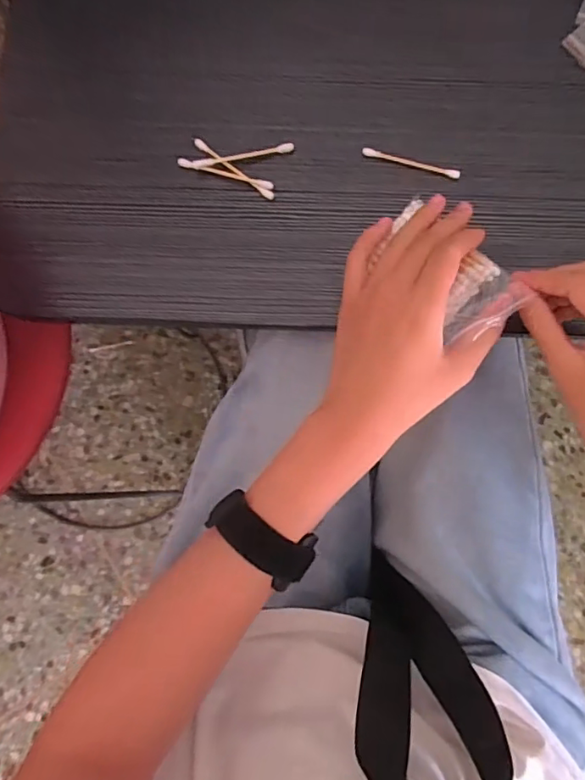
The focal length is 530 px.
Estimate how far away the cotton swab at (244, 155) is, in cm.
37.5
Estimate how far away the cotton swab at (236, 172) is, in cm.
37.6
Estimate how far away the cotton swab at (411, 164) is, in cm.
37.8
